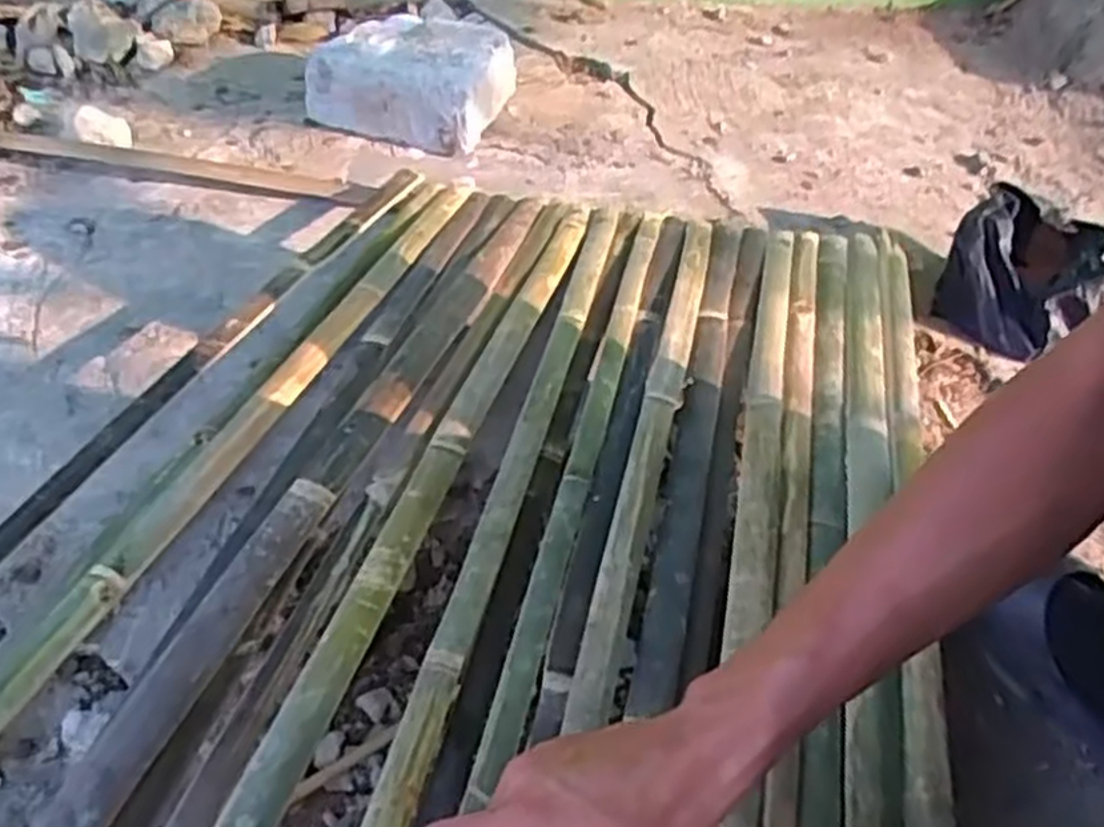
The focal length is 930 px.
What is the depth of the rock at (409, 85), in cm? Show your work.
Opposite edges: (305, 67), (513, 94)
Real span ≈ 27.5 cm
Apparent span = √((513 - 305)² + (94 - 67)²) = 210 px
Distance from the camera = focal length · real span / apparent span = 930 · 27.5 / 210 = 121.8 cm
